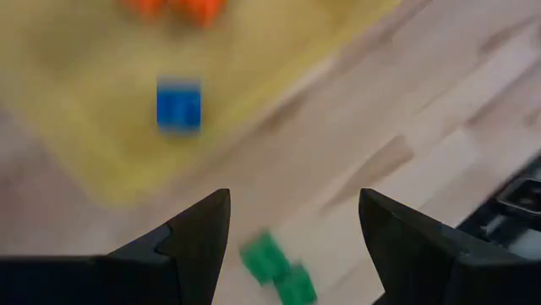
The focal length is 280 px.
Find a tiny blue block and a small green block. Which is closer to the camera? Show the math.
Tiny blue block: at (179, 94), depth ≈ 20.8 cm
Small green block: at (265, 262), depth ≈ 25.9 cm
Depths: 20.8 < 25.9
Closer to the camera: tiny blue block
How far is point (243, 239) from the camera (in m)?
0.256
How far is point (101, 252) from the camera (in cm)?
22.5
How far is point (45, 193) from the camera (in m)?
0.210
